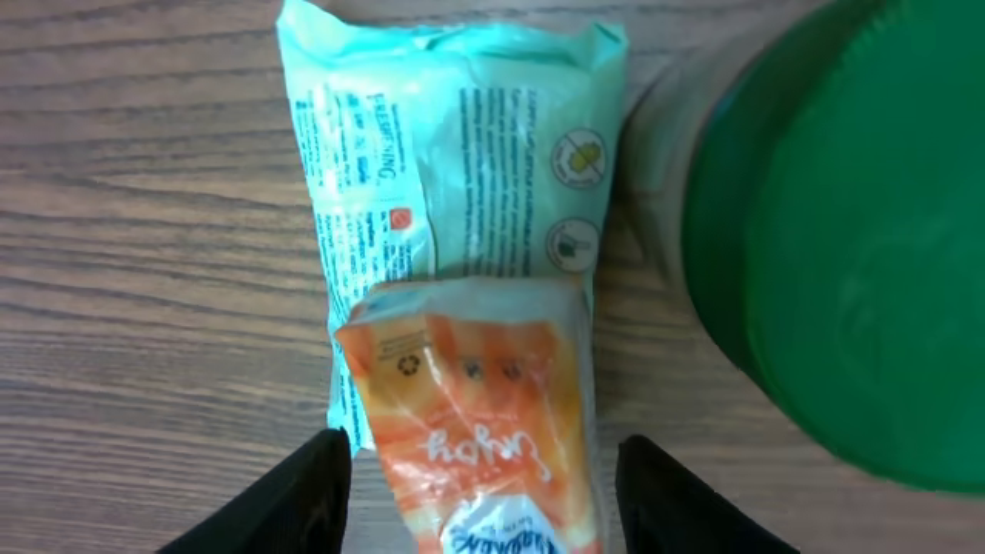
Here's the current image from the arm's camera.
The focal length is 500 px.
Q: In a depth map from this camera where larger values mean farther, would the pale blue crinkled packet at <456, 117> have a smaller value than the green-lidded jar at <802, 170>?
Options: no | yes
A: no
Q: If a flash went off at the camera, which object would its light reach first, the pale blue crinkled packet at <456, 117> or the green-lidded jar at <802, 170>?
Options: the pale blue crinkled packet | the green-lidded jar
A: the green-lidded jar
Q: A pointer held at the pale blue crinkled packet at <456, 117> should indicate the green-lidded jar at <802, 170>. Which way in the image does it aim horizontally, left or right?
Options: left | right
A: right
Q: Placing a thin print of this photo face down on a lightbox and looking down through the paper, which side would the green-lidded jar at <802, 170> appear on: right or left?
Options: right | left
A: left
